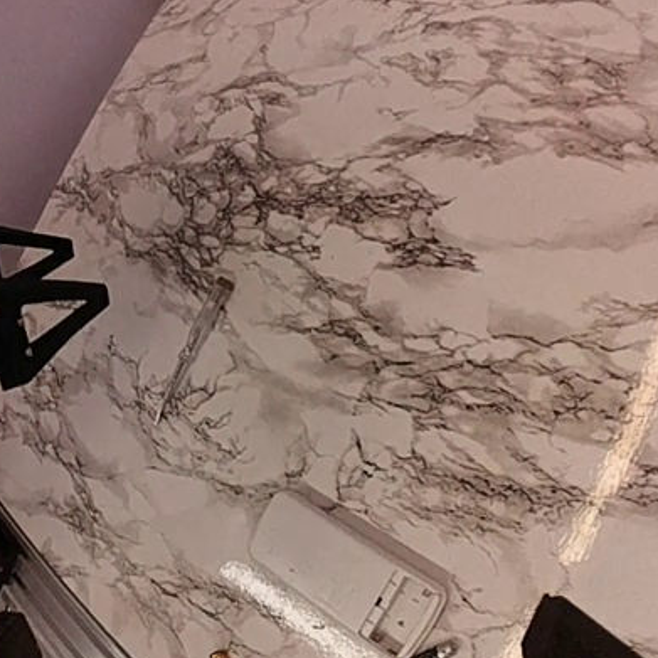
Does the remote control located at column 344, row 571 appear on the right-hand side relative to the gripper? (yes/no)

Yes.

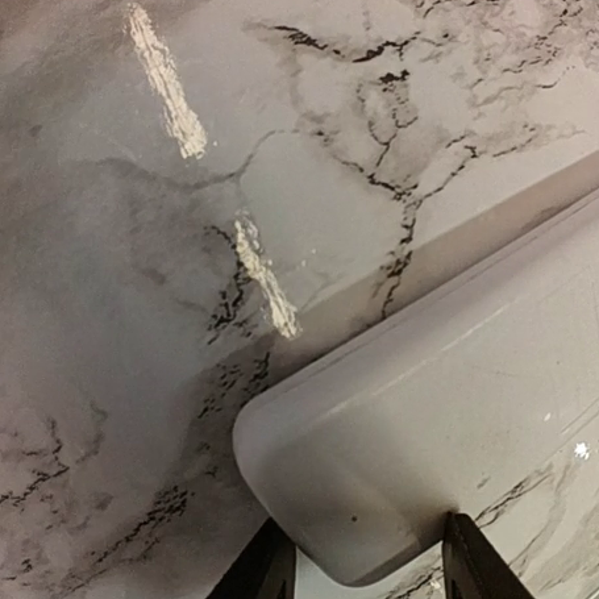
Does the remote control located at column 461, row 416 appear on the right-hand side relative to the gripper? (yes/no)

Yes.

